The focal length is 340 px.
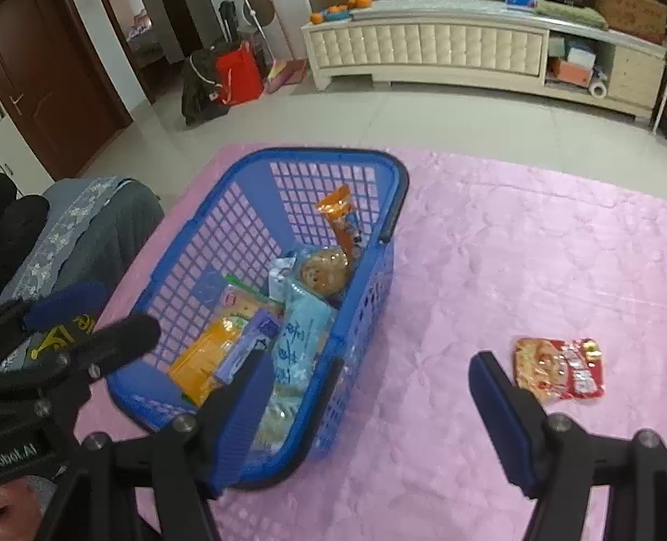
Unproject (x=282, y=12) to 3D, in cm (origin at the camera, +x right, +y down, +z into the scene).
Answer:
(-33.4, -144.5, 147.9)

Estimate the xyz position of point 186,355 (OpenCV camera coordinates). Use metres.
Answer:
(-0.137, 0.077, 0.282)

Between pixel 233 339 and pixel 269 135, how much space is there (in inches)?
51.37

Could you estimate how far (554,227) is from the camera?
317 millimetres

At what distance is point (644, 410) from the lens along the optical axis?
18.5 cm

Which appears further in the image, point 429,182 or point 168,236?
point 168,236

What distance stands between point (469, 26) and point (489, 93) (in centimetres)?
32.6

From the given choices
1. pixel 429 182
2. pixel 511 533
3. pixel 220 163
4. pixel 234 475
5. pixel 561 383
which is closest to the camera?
pixel 234 475

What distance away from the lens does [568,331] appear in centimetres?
25.3

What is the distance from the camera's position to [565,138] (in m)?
0.96

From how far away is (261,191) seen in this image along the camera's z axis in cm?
32.6

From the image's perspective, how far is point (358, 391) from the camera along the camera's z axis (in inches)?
10.95

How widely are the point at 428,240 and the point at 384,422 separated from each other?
19.4 cm

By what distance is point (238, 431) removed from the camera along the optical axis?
3.15 inches

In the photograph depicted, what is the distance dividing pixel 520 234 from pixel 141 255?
517mm

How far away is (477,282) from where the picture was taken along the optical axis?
12.11 inches

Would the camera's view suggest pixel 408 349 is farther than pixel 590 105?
No

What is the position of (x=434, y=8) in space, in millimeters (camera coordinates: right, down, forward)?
(370, -1061, 1008)

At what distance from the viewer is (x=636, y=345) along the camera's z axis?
0.22 m

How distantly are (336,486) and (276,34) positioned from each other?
2099 mm

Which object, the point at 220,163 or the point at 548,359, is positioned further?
the point at 220,163

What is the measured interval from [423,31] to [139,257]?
133.0 centimetres

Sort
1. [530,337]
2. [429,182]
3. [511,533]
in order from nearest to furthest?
[511,533] < [530,337] < [429,182]
